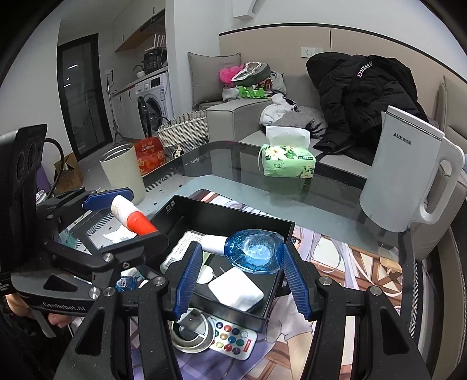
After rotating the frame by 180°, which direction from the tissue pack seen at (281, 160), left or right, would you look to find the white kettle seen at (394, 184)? left
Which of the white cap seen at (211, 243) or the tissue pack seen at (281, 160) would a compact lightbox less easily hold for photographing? the tissue pack
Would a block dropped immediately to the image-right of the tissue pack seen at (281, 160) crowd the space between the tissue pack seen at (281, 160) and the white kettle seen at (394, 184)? yes
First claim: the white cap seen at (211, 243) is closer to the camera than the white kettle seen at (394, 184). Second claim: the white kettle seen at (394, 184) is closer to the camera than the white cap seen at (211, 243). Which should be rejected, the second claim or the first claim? the second claim
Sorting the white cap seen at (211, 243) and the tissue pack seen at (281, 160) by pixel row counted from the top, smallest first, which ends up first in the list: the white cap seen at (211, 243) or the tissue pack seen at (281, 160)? the tissue pack
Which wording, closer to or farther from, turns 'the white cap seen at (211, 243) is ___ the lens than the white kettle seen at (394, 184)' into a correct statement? closer to
